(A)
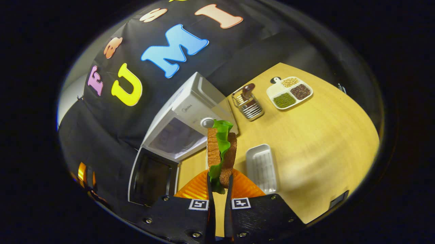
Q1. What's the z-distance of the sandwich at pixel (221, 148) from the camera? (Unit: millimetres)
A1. about 121 mm

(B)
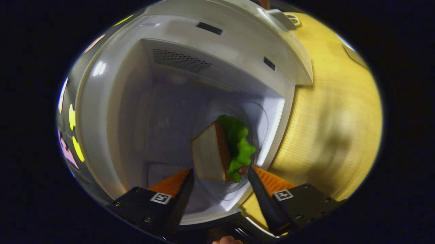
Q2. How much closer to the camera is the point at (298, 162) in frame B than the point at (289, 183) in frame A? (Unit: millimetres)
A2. 54 mm

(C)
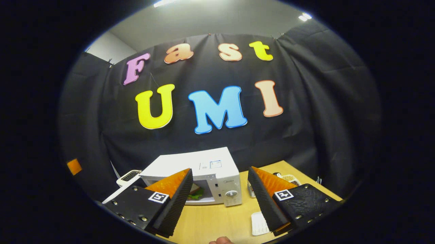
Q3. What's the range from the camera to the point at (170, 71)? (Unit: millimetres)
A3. about 617 mm

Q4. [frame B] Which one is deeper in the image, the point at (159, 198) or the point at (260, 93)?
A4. the point at (260, 93)

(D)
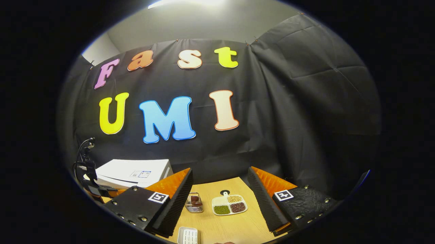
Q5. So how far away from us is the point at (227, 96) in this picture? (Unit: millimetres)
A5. about 740 mm

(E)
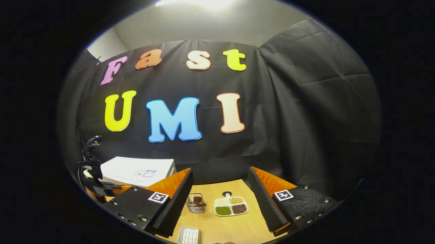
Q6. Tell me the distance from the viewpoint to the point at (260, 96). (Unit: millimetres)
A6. about 765 mm

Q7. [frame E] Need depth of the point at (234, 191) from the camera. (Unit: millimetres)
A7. about 496 mm

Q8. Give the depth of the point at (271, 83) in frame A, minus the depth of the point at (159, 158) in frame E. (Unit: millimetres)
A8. -193 mm

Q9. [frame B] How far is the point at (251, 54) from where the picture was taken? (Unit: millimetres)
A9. about 79 mm

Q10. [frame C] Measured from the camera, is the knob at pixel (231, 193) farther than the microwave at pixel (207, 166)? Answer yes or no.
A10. no

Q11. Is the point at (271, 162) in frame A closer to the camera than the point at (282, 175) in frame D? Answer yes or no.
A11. yes

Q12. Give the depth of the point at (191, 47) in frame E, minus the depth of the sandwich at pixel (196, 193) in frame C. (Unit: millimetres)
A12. 272 mm

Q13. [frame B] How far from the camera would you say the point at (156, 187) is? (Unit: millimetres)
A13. about 80 mm

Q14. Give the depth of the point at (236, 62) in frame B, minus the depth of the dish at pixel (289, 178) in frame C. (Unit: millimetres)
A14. -348 mm

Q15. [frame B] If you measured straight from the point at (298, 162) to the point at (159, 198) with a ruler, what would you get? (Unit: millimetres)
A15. about 184 mm

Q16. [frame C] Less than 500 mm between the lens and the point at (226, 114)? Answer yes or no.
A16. no

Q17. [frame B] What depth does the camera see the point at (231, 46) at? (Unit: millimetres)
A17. about 69 mm

